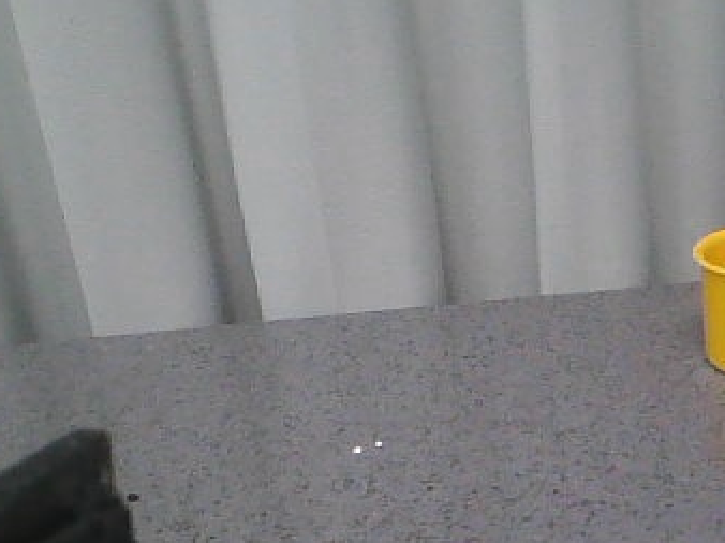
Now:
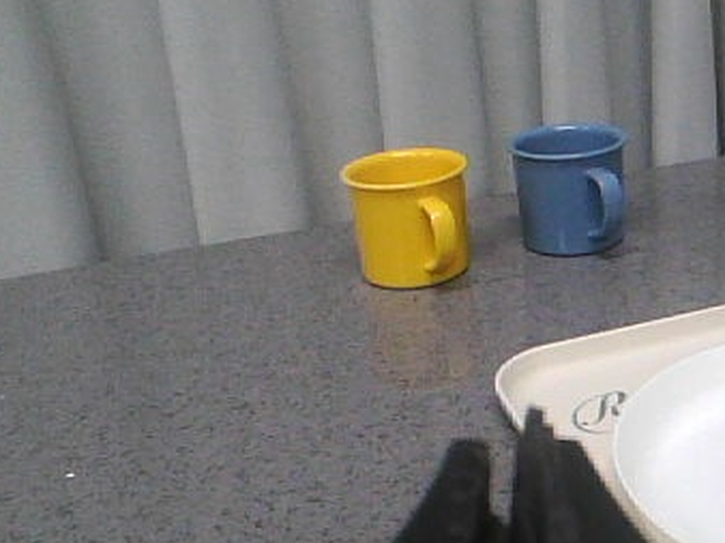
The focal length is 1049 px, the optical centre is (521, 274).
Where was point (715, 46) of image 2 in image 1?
out of view
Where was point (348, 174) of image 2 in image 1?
[700, 251]
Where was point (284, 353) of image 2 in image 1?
[624, 442]
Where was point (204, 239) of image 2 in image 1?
[545, 288]
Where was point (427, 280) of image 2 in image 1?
out of view
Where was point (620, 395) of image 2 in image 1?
out of view
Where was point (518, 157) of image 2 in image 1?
out of view
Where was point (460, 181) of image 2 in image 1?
out of view
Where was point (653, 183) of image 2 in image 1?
out of view
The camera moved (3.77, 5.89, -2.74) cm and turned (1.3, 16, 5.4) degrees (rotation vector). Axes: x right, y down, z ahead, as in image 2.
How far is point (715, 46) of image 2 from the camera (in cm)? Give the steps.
Same point in image 1: out of view, so can't triangulate
Depth ≈ 82.3 cm
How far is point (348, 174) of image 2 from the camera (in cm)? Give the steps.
Same point in image 1: (700, 251)
Lens distortion: small
Without the rotation = (700, 251) rotated by (-1.3, -16, -5.4) degrees = (403, 272)
Parallax in y = 272 - 174 = 98 px
Pixels from centre = 272 - 274 = -2 px
Depth = (focal length · move down - pixels from centre · move ahead) / parallax = (1049 · 5.89 - (-2) · (-2.74)) / 98 = (6178.61 - 5.48) / 98 = 6173.13 / 98 = 63.0 cm
